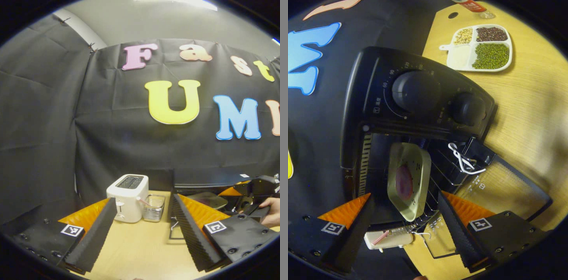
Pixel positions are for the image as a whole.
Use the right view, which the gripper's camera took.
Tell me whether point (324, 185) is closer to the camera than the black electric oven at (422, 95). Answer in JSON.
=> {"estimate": false}
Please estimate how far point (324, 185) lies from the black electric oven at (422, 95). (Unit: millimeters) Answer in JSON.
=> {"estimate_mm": 611}
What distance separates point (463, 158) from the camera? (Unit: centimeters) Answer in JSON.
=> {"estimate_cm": 14.6}
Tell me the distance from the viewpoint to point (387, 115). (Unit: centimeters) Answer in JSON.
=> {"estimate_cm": 9.6}
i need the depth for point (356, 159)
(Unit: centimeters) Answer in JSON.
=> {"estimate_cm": 10.1}
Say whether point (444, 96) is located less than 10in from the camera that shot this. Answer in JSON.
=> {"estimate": true}
